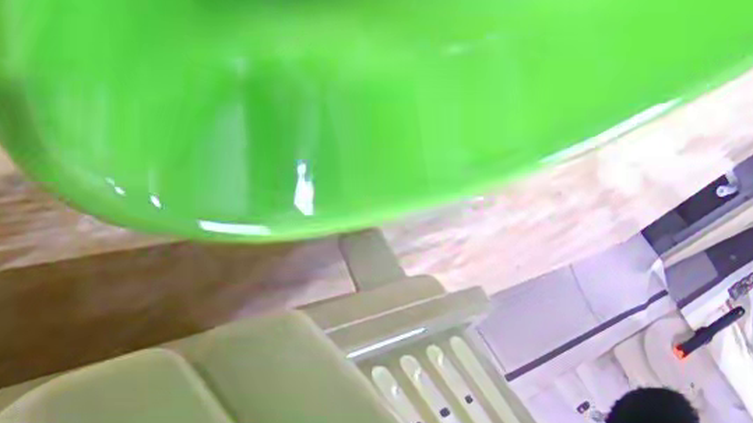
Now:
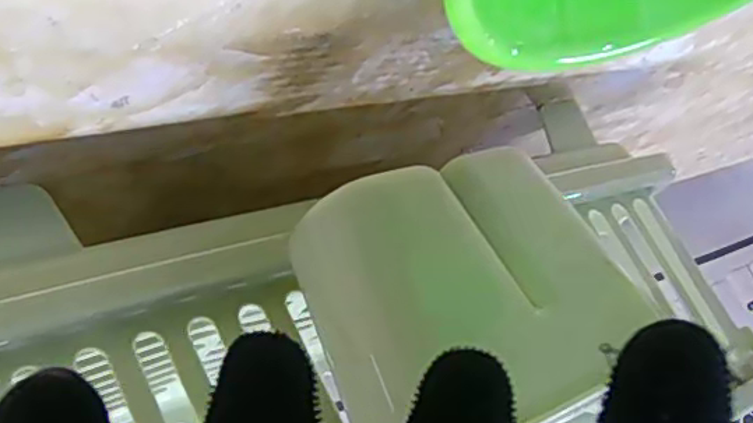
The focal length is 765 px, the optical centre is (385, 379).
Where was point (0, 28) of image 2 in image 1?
out of view
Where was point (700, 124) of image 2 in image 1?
[513, 241]
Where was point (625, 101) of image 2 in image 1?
[433, 225]
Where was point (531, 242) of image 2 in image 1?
out of view
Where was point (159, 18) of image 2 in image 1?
out of view
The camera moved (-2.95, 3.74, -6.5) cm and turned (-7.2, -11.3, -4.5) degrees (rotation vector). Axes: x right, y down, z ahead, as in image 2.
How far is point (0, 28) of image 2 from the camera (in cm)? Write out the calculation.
Same point in image 1: out of view, so can't triangulate
Depth by eye ≈ 19.9 cm
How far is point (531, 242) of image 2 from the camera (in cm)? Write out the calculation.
Same point in image 1: out of view, so can't triangulate
Depth by eye ≈ 26.6 cm
